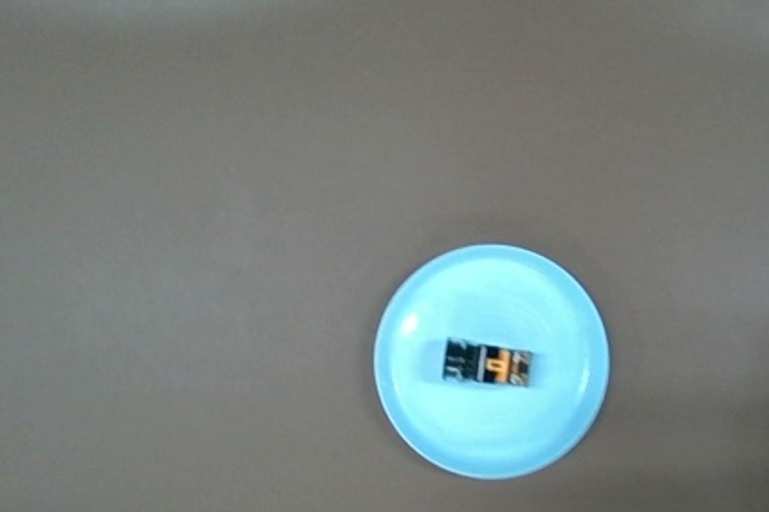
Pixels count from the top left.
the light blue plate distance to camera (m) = 0.571
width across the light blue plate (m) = 0.189
